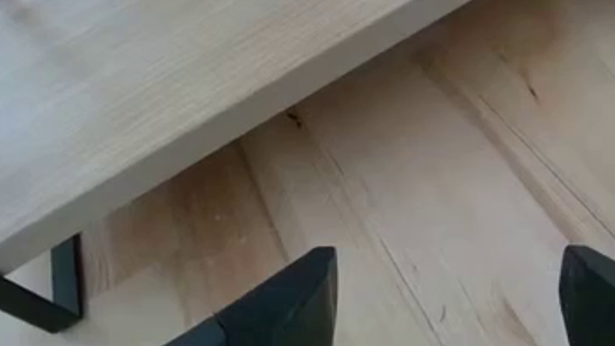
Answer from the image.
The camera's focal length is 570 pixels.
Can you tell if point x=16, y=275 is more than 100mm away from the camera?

yes

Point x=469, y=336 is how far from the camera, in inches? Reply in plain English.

From where the picture was taken, point x=469, y=336 is about 6.0in away.

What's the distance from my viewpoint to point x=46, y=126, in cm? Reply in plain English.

From the lens, point x=46, y=126 is about 21.8cm away.

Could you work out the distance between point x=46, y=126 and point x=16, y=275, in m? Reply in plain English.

The straight-line distance between point x=46, y=126 and point x=16, y=275 is 0.063m.

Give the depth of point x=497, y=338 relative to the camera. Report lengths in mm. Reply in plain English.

In this image, the depth of point x=497, y=338 is roughly 149mm.

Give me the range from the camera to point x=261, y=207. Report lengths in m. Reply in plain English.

Along the camera's viewing axis, point x=261, y=207 is 0.216m out.

